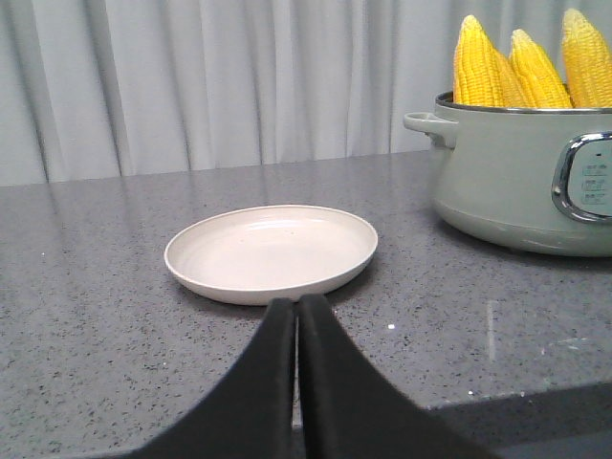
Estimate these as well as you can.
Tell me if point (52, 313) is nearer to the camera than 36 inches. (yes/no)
Yes
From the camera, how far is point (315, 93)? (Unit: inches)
33.4
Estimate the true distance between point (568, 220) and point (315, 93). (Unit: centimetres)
54.6
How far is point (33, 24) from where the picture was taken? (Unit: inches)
29.9
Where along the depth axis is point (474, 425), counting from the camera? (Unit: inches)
10.9
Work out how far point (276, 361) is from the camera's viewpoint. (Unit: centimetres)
8.6
